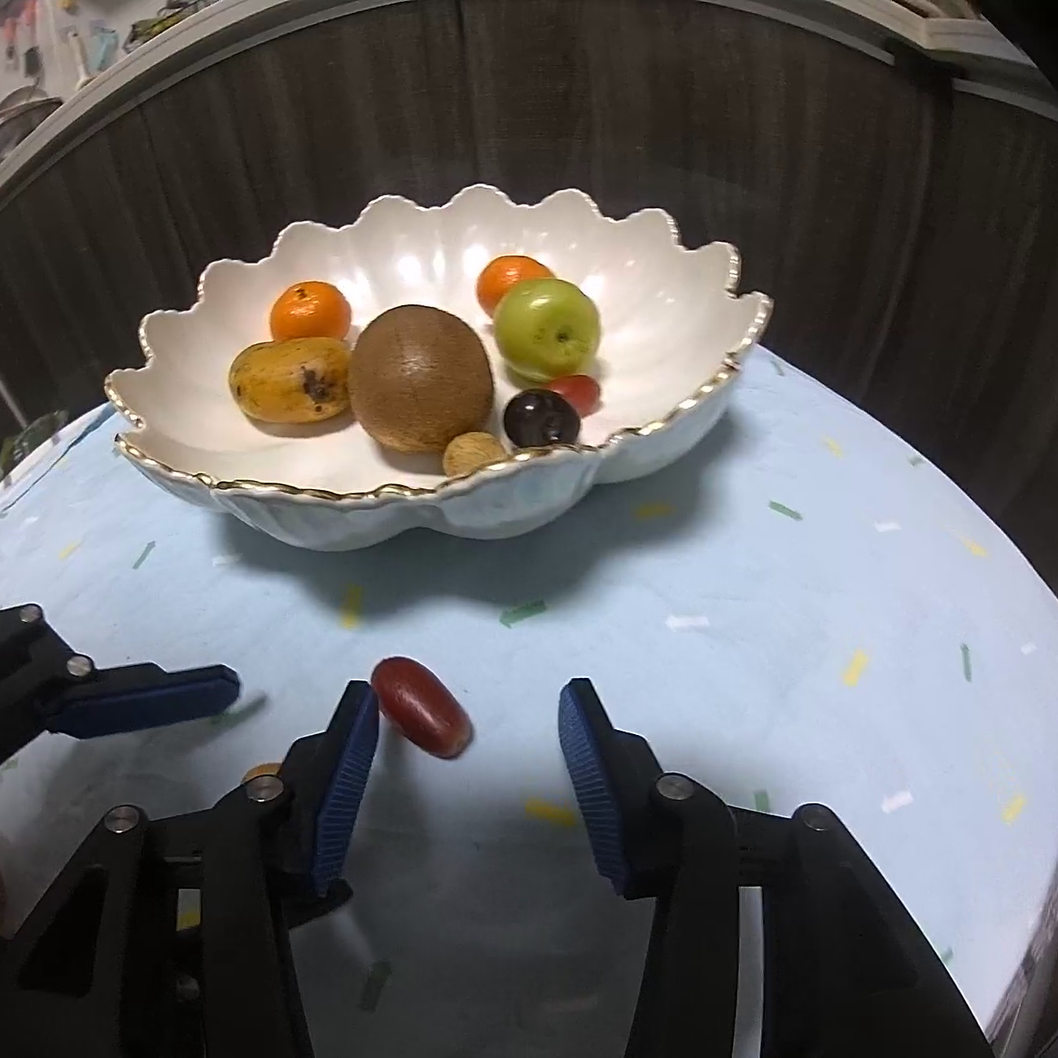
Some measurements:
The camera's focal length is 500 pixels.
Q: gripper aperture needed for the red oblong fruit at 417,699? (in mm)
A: roughly 17 mm
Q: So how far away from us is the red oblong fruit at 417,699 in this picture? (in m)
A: The depth is 0.129 m.
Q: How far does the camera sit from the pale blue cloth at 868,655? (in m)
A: Maybe 0.128 m.
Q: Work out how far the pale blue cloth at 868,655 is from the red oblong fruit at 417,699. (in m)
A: Around 0.150 m, point to point.
